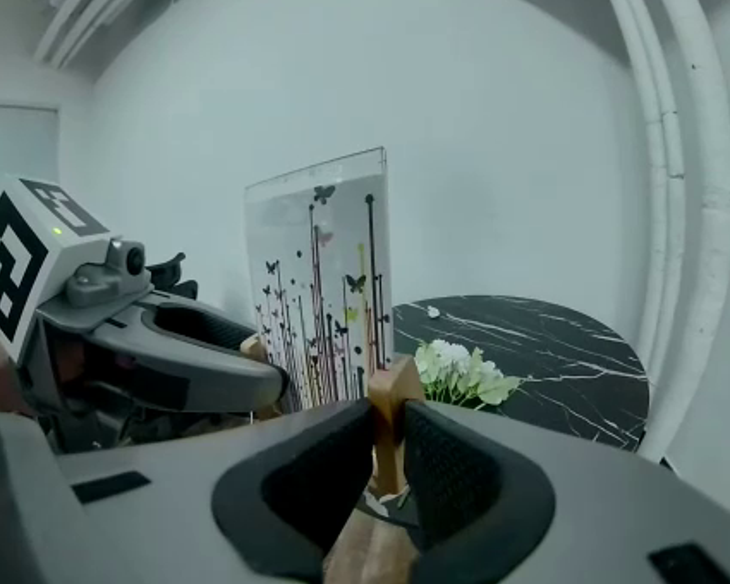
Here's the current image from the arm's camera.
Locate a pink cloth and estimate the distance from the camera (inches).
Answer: can't see any pink cloth
